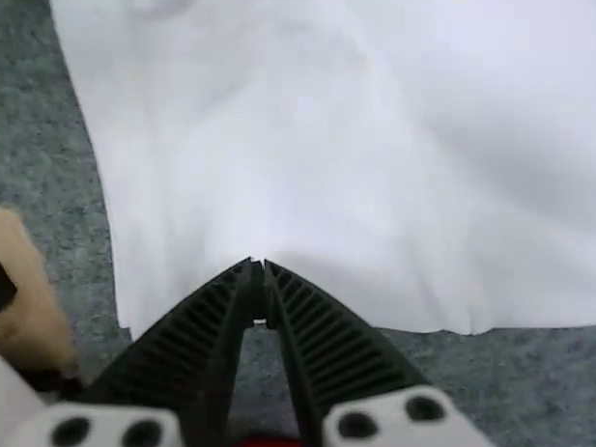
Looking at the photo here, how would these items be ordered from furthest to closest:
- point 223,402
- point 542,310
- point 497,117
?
1. point 542,310
2. point 497,117
3. point 223,402

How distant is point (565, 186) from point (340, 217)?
0.231 feet

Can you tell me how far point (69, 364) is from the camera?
16.6 cm

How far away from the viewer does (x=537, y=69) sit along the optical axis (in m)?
0.121

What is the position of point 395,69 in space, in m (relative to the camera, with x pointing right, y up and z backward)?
(0.027, 0.042, -0.120)

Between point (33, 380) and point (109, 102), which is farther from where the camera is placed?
point (33, 380)

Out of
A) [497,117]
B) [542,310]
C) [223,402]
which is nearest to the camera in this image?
[223,402]

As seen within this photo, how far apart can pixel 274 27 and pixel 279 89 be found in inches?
0.63

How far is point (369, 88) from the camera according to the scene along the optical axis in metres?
0.123

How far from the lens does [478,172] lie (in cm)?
13.6

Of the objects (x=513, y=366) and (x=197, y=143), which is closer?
(x=197, y=143)

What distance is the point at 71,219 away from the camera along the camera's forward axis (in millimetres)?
136

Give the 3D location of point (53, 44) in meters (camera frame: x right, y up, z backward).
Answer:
(-0.064, 0.047, -0.114)

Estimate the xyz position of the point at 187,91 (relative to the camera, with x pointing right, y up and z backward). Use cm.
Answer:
(-3.0, 3.7, -12.0)

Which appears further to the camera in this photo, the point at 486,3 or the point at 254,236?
the point at 254,236

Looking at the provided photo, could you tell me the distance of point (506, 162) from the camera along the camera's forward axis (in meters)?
0.134

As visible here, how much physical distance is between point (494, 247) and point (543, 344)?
5.0 centimetres

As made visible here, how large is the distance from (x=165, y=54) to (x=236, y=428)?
144 millimetres

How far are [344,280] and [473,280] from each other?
4.6 centimetres

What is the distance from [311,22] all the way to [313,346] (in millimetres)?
81

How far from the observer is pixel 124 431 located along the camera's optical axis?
7.2 centimetres

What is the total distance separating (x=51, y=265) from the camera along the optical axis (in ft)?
0.466

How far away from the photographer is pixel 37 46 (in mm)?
114
